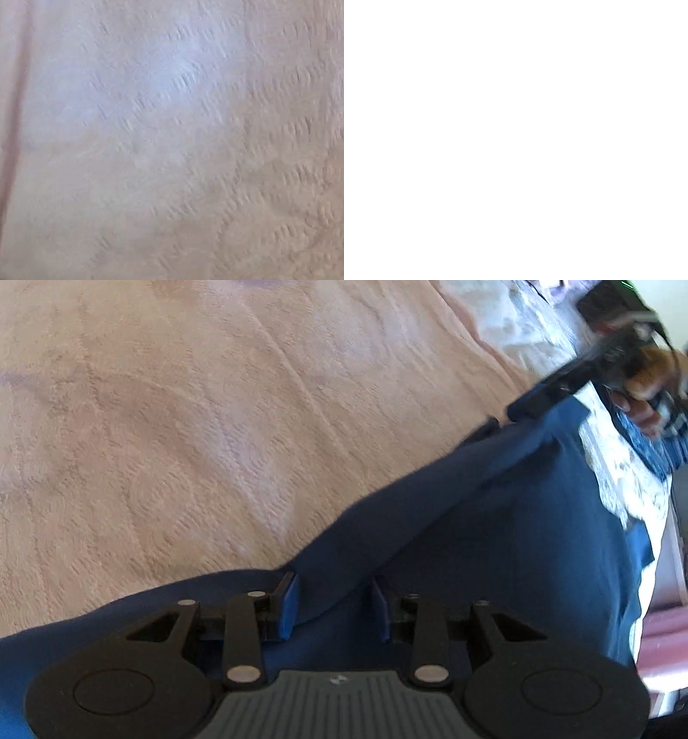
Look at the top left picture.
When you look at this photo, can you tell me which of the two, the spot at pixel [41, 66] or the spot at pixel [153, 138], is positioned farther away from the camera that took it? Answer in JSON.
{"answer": "spot at pixel [41, 66]"}
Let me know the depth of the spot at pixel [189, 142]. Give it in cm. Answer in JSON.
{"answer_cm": 19.9}
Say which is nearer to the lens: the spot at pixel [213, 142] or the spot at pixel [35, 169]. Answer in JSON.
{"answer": "spot at pixel [213, 142]"}
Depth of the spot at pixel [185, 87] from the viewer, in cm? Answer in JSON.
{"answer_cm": 20.8}
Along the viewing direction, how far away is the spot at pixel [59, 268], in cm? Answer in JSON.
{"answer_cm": 22.0}
